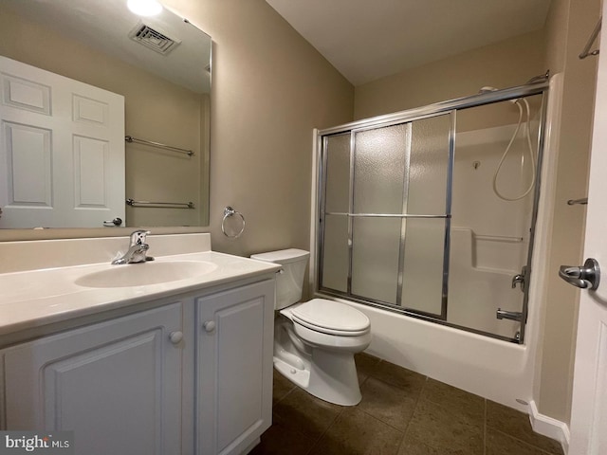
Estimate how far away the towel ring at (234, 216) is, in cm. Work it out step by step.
Opposite edges: (231, 206), (231, 238)
Actual size ≈ 19.1 cm
Size in the image = 238 - 206 = 32 px
Focal length ≈ 250 px
Distance = focal length * actual size / size in the image = 250 * 19.1 / 32 = 149.2 cm
